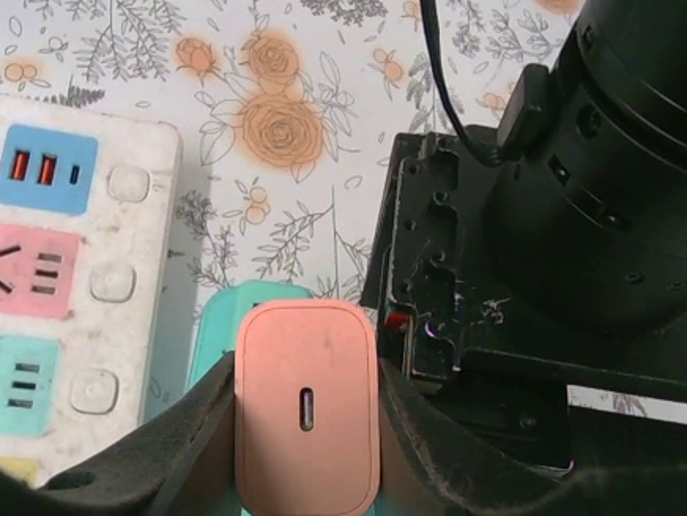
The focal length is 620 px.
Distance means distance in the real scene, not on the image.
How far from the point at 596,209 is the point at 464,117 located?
238 millimetres

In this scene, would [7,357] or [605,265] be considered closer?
[605,265]

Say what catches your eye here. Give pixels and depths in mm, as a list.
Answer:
- pink plug [308,412]: 117 mm

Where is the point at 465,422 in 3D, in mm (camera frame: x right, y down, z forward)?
(30, 41, 152)

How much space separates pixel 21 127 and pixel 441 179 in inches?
6.67

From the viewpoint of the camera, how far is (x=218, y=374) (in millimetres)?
125

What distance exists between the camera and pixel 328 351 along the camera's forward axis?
11.8 centimetres

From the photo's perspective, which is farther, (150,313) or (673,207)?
(150,313)

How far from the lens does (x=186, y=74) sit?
0.31 m

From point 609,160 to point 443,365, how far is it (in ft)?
0.19

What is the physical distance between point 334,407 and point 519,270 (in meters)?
0.06

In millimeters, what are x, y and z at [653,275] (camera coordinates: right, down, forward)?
(64, 4, 131)

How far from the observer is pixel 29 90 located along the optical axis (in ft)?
0.91

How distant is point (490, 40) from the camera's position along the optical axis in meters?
0.38

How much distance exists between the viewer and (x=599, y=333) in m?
0.15

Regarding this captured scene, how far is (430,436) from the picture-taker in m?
0.09

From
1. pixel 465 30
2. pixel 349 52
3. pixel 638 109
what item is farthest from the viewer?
pixel 465 30

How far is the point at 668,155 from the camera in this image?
0.11 meters
